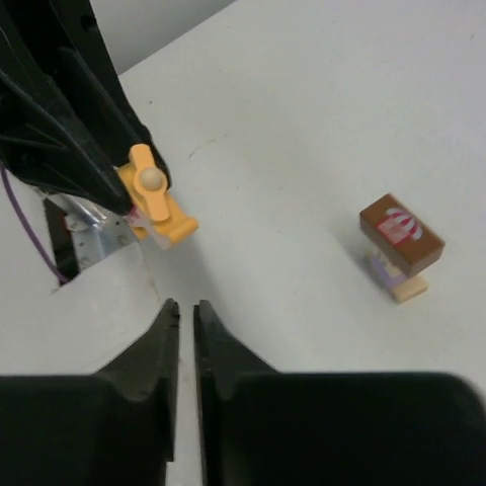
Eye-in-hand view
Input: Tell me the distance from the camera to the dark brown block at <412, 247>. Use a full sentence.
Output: Seen from the camera, the dark brown block at <412, 247> lies at a depth of 29.2 cm.
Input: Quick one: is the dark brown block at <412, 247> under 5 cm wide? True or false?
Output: true
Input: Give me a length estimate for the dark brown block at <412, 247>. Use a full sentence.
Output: Measured end to end, the dark brown block at <412, 247> is approximately 6.1 cm.
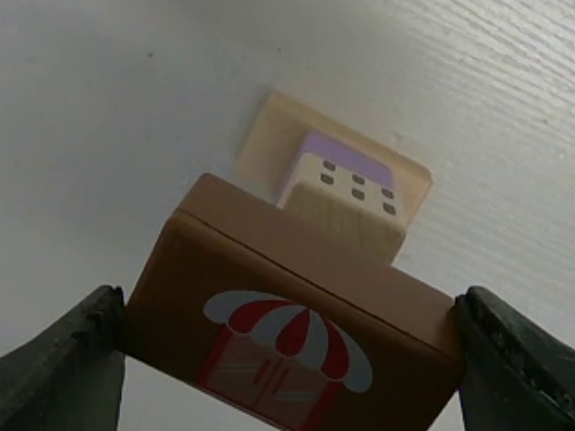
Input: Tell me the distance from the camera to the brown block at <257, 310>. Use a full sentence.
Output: Seen from the camera, the brown block at <257, 310> lies at a depth of 12.9 cm.
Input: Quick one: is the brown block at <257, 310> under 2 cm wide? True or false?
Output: false
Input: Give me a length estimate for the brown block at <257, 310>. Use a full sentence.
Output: Measured end to end, the brown block at <257, 310> is approximately 5.9 cm.
